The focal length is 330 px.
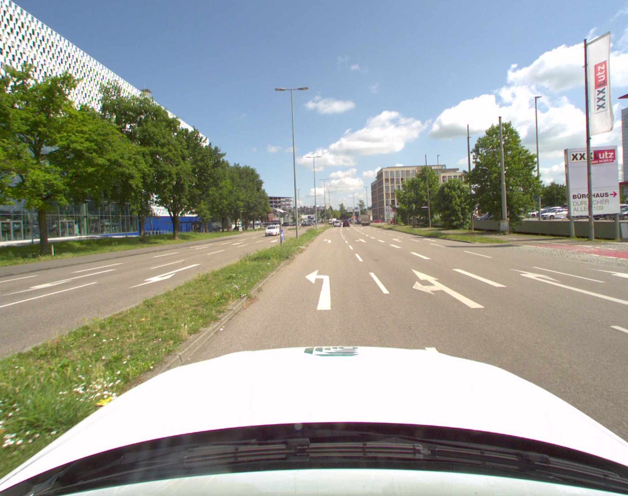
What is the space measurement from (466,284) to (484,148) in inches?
1066

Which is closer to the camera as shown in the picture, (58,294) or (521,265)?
(58,294)

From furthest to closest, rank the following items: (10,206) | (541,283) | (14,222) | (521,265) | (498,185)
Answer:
(14,222) > (498,185) > (10,206) > (521,265) > (541,283)

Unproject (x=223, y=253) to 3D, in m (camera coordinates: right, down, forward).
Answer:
(-5.34, 0.26, 19.95)

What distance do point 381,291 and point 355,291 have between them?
23.8 inches

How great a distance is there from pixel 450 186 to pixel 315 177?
69.6 feet

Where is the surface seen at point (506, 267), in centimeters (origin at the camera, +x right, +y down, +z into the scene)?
(661, 64, 1116)

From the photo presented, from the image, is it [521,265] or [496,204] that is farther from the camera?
[496,204]

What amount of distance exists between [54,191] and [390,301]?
2460cm

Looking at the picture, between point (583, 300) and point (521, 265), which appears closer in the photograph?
point (583, 300)

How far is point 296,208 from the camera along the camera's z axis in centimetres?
2614

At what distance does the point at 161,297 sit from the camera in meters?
6.79

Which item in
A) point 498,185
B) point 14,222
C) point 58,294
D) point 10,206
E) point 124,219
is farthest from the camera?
point 124,219

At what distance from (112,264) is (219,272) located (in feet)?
37.3

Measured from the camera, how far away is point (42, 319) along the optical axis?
6132mm

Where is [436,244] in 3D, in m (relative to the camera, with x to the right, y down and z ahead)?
(8.28, -0.22, 21.85)

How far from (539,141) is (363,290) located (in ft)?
117

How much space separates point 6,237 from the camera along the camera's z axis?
36969 millimetres

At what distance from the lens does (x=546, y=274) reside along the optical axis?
939 cm

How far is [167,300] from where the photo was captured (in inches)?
254

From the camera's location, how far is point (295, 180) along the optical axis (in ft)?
85.3

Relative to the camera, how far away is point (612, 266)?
36.5 feet

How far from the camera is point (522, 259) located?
43.9ft
